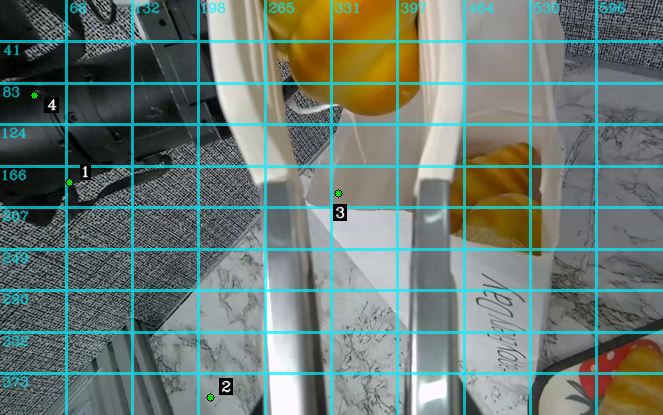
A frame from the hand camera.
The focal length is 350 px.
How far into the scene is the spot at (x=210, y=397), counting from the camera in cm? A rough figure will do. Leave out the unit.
47

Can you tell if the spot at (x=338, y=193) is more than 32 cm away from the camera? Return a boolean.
False

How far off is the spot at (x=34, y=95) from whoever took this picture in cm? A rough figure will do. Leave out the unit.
18

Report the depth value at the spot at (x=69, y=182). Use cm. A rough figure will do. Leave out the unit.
20

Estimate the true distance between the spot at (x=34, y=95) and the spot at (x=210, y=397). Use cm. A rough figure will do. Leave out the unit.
40

